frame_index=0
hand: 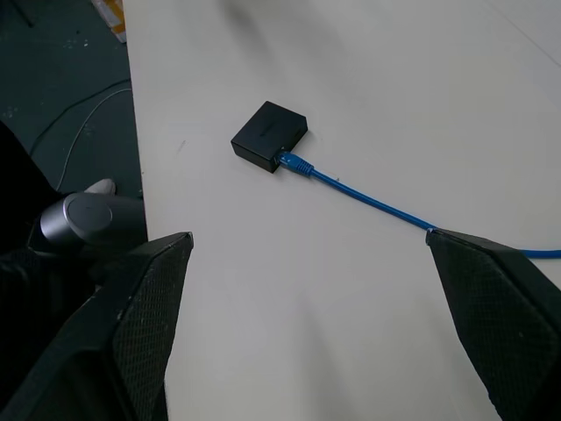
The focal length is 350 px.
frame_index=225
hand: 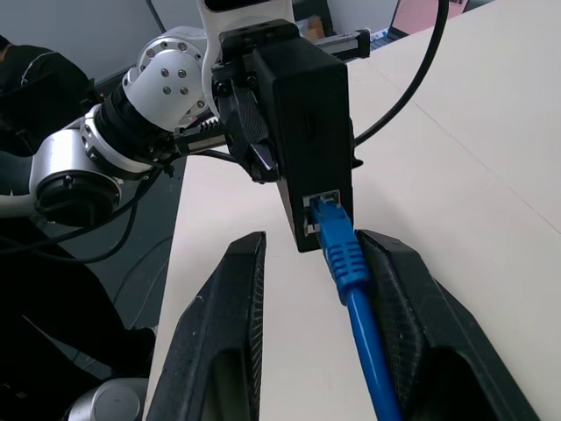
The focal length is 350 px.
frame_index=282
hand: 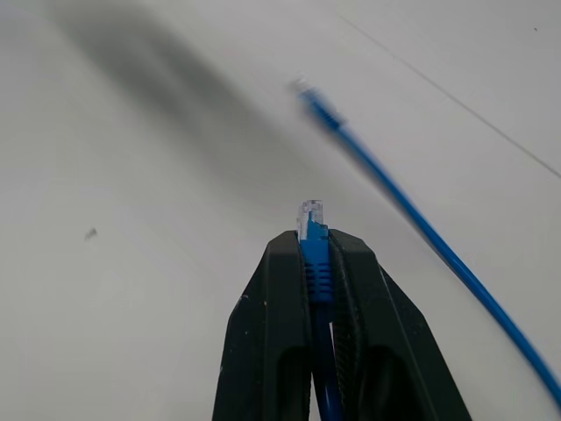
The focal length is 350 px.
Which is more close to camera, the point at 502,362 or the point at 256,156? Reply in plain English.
The point at 502,362 is nearer the lens.
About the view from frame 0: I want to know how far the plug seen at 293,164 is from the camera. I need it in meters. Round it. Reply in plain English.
0.27 metres or so.
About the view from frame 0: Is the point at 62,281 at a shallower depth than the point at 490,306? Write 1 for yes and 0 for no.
0
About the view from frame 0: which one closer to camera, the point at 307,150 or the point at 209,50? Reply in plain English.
Pretty sure it's the point at 307,150.
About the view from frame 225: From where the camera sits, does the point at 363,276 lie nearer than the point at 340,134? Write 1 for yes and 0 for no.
1
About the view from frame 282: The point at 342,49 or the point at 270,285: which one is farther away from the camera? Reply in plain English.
Farther: the point at 342,49
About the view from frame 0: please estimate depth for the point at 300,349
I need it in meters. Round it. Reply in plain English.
Maybe 0.21 metres.
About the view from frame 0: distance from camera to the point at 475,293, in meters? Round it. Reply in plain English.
I'd say 0.08 metres.
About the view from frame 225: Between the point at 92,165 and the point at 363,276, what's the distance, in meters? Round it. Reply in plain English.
Estimated: 0.25 metres.
